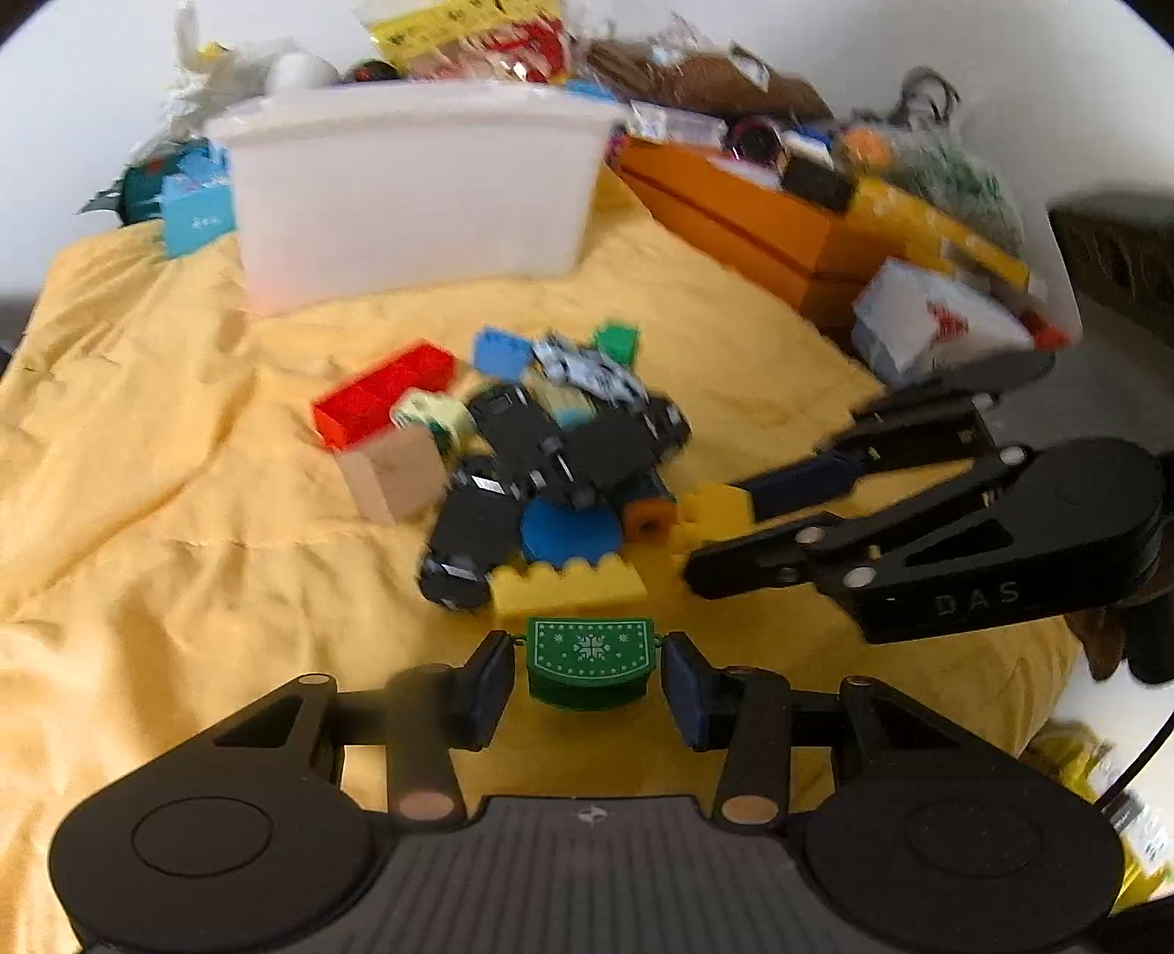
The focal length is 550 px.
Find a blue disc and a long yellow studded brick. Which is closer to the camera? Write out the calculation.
Blue disc: pixel (569, 533), depth: about 20.3 cm
Long yellow studded brick: pixel (569, 588), depth: about 17.0 cm
Comparison: 17.0 < 20.3
Closer: long yellow studded brick
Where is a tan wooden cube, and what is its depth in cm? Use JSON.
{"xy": [397, 474], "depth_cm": 18.6}
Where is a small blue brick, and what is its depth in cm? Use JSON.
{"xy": [503, 353], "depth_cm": 26.3}
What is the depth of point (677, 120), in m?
0.454
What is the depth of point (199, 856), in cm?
4.2
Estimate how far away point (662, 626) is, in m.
0.189
